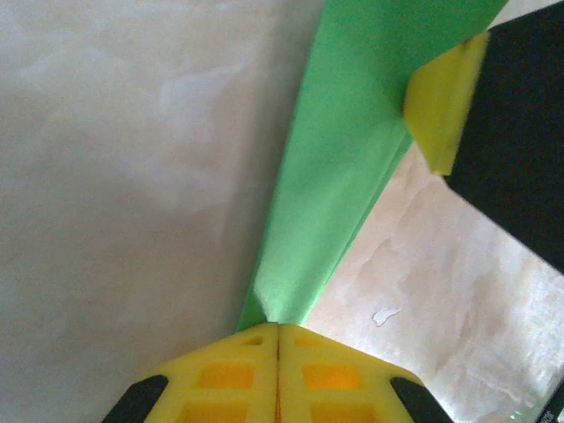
What's the distance to the sheet seen at (345, 159) from the camera position? [inches]
3.9
What's the distance to the spot at (447, 35) from the camera position? [inches]
4.3
What's the distance to the spot at (15, 374) from the camera position? [inches]
2.5
What's the distance to the spot at (86, 93) from the camera position? [inches]
2.4
What's the distance to the spot at (456, 356) from the camera position? [inches]
7.1
What's the distance to the spot at (459, 257) from the camera position? [inches]
6.3
Is the spot at (515, 330) more distant from the camera than 4 in? Answer yes or no.
yes
